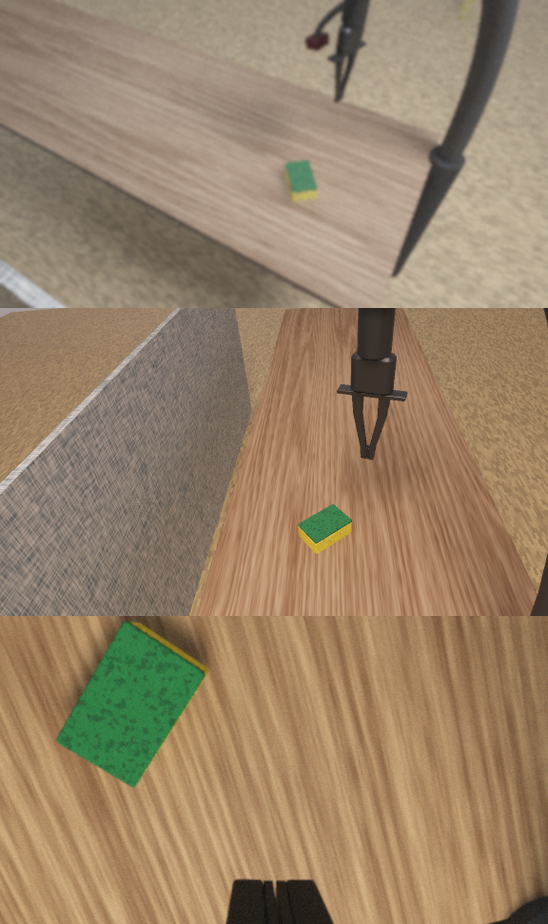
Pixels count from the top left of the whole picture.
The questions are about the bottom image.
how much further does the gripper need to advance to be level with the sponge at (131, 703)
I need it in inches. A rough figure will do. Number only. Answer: 8
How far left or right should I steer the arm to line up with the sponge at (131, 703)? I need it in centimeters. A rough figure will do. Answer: left: 8
